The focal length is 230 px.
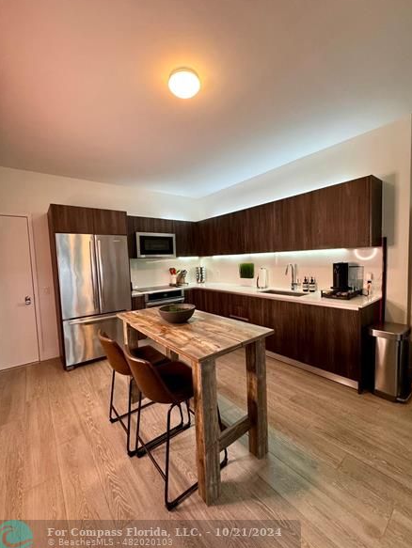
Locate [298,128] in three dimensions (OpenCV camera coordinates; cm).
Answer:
(102, -160, 254)

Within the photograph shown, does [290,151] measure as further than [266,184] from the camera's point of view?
No

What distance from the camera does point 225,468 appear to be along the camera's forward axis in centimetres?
161

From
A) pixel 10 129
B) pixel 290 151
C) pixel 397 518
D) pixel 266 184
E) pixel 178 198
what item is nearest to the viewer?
pixel 397 518

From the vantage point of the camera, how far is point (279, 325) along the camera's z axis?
10.1 ft

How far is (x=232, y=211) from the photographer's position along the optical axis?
4.47 m

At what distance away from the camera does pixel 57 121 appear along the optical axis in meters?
2.24

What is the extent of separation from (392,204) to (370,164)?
555 millimetres

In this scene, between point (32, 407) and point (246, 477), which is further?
point (32, 407)

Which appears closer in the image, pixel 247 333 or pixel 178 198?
pixel 247 333

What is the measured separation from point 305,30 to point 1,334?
15.0 feet

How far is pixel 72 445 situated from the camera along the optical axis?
187 centimetres

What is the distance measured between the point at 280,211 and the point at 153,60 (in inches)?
88.6

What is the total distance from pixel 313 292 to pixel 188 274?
2761 millimetres

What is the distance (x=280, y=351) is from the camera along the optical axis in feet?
10.3

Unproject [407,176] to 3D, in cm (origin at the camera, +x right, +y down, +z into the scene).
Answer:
(215, -104, 245)

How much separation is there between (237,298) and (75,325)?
2391 millimetres

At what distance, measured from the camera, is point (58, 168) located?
335 cm

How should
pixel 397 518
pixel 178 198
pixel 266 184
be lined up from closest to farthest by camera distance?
pixel 397 518, pixel 266 184, pixel 178 198

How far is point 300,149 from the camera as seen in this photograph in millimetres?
3096

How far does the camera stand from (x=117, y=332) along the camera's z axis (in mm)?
3587

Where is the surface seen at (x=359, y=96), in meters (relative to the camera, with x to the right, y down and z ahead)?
(1.37, -1.58, 2.06)

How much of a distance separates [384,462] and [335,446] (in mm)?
297
